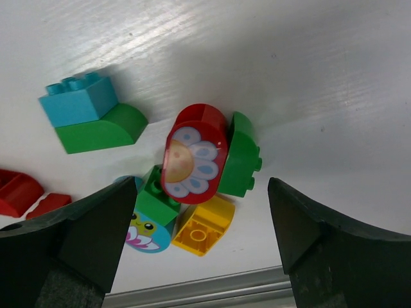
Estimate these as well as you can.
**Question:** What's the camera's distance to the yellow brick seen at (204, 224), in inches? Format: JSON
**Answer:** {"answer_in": 7.7}

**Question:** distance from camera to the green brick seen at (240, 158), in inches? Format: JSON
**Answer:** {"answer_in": 6.1}

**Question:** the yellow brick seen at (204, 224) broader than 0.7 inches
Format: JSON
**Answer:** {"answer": true}

